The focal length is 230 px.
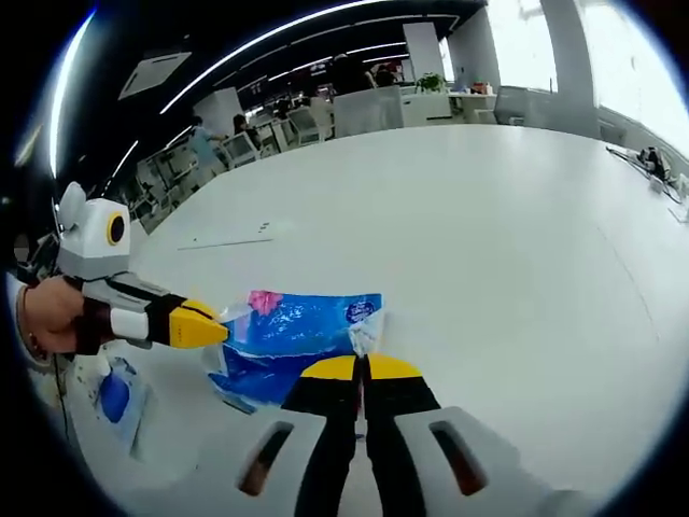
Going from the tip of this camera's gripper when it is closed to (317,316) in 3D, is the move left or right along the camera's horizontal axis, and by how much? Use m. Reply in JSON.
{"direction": "left", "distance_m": 0.039}

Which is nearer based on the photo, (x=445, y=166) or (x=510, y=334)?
(x=510, y=334)

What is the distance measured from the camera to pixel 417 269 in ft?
0.65

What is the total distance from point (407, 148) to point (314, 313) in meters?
0.47

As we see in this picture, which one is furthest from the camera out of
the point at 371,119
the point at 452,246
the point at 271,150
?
the point at 271,150

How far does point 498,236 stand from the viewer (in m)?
0.20

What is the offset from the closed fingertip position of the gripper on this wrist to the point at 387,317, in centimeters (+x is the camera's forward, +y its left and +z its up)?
(4.1, -1.3, 0.4)

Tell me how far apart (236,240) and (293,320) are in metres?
0.23

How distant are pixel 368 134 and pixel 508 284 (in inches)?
27.87

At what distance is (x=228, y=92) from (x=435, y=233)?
21.473ft

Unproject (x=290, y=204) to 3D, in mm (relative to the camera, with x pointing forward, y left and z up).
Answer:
(381, 115, 82)

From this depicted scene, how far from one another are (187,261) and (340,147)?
1.714 ft

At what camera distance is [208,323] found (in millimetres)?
134

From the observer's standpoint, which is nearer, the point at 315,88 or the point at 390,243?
the point at 390,243

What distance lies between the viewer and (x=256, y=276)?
0.25 m

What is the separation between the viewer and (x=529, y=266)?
16.4 cm

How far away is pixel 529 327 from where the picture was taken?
124 millimetres

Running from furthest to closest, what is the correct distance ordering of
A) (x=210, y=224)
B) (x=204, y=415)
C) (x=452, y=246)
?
1. (x=210, y=224)
2. (x=452, y=246)
3. (x=204, y=415)

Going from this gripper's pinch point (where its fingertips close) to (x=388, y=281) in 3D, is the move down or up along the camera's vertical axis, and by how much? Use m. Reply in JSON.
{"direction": "up", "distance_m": 0.029}

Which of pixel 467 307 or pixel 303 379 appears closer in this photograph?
pixel 303 379

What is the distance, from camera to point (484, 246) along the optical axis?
7.82 inches

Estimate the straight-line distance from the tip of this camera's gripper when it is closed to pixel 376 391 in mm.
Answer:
54

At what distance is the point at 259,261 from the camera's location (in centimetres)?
26.8

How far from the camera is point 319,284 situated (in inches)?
8.39

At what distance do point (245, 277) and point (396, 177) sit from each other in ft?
0.91

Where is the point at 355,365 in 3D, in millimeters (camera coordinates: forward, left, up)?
(97, 0, -54)

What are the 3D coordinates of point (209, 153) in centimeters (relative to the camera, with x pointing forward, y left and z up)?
(282.5, 233.0, 154.9)
